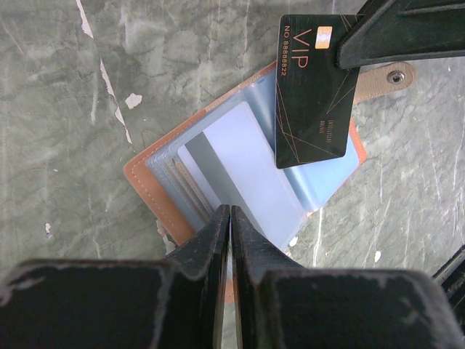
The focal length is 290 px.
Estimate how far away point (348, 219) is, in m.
0.235
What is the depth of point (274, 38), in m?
0.186
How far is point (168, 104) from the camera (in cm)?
15.5
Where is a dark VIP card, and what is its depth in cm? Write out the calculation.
Pixel: (315, 91)
Endpoints: (314, 161), (320, 15)
Size in the image = sqrt((320 - 314)^2 + (161 - 15)^2) = 146 px
Real size ≈ 8.4 cm
Depth = focal length * real size / size in the image = 290 * 8.4 / 146 = 16.7 cm
